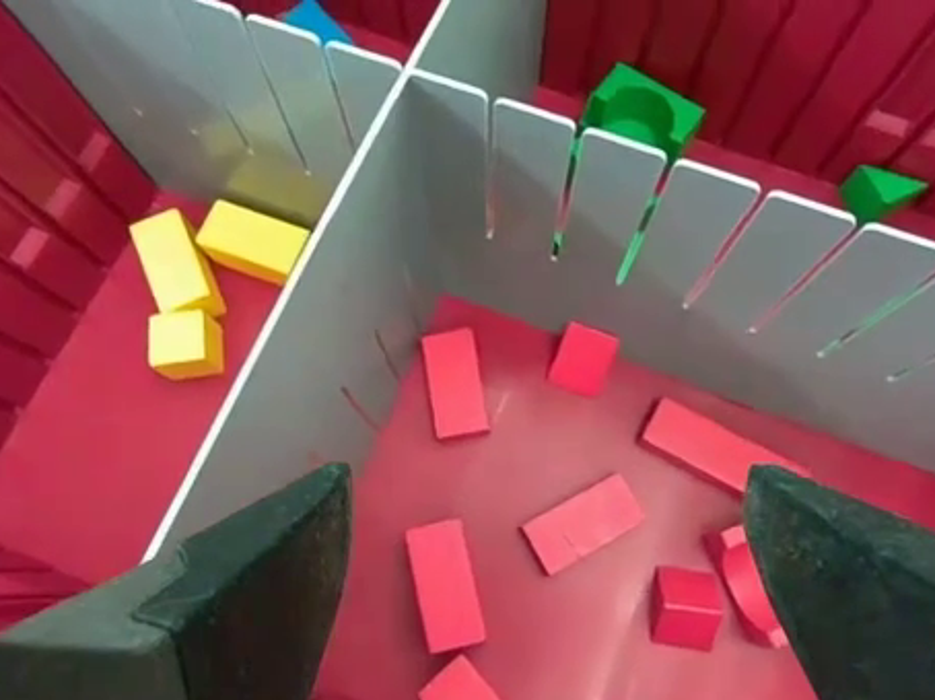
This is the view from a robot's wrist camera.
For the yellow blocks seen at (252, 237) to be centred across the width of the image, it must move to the right.
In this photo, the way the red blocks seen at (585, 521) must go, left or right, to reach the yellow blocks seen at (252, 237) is left.
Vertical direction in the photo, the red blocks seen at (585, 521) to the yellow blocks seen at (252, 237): up.
